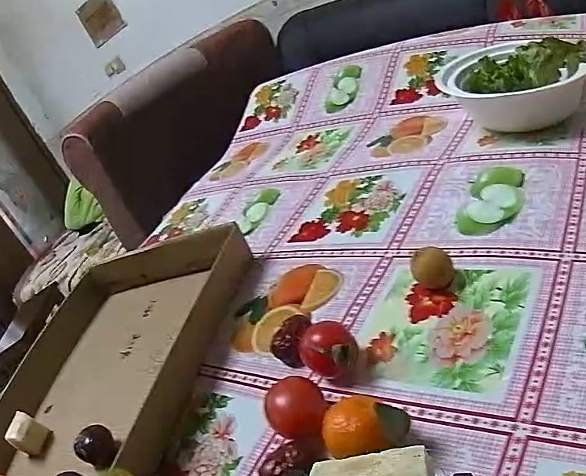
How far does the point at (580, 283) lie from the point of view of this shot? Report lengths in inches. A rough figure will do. About 9 in from the camera.
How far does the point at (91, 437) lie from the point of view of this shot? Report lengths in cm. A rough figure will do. Estimated at 27 cm.
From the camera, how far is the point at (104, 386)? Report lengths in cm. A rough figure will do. Roughly 35 cm.
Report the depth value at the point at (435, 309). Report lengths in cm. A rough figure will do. 27 cm or so.
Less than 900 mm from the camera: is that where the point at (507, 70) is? yes
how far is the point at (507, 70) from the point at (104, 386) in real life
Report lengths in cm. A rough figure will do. The distance is about 44 cm.
